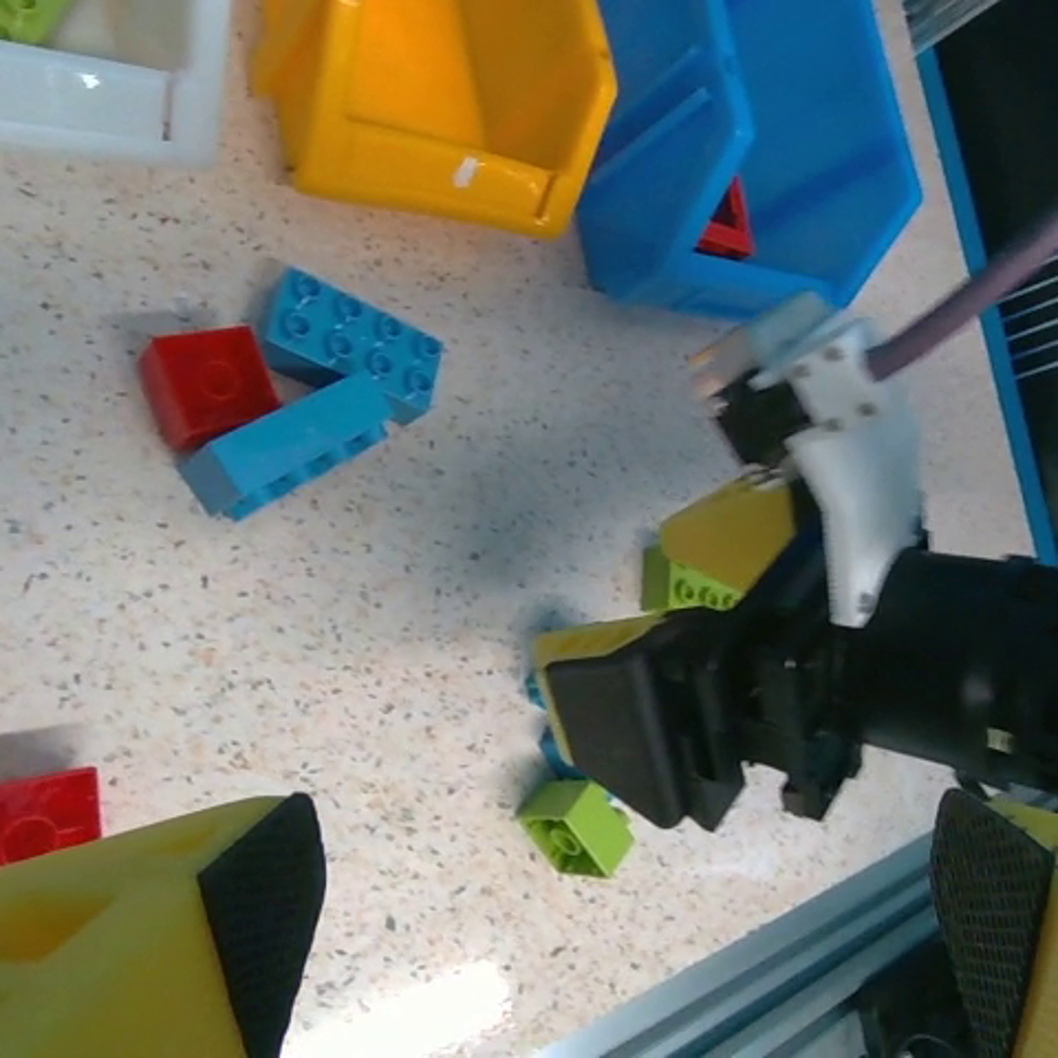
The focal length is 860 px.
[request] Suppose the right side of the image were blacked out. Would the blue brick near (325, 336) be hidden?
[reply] no
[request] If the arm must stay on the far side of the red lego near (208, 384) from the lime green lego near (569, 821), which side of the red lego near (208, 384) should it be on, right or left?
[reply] left
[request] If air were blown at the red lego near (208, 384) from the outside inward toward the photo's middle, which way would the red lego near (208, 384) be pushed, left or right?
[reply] right
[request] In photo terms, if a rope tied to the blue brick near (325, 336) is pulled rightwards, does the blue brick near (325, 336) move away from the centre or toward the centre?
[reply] toward the centre
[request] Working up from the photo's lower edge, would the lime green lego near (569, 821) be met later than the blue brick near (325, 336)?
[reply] no
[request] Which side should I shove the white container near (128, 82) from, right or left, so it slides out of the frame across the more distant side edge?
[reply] left
